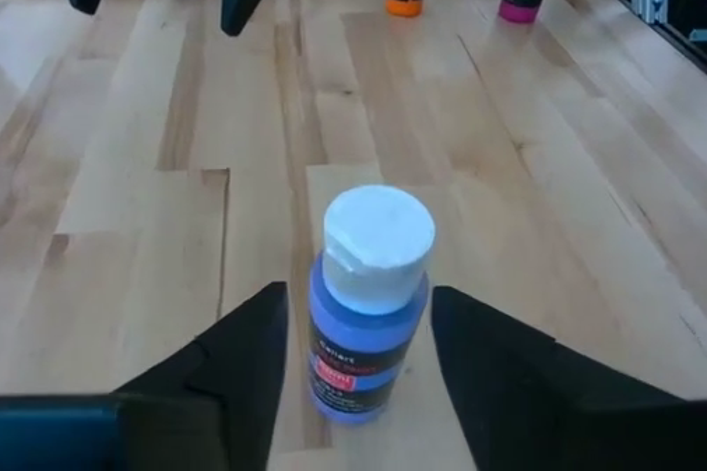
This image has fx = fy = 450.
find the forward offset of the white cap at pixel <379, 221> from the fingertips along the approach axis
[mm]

6

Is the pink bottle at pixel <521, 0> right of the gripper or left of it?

right

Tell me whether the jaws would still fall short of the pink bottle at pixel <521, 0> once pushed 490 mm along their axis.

No.

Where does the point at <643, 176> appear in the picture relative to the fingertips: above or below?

Above.

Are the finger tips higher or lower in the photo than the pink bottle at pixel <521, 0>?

Lower.

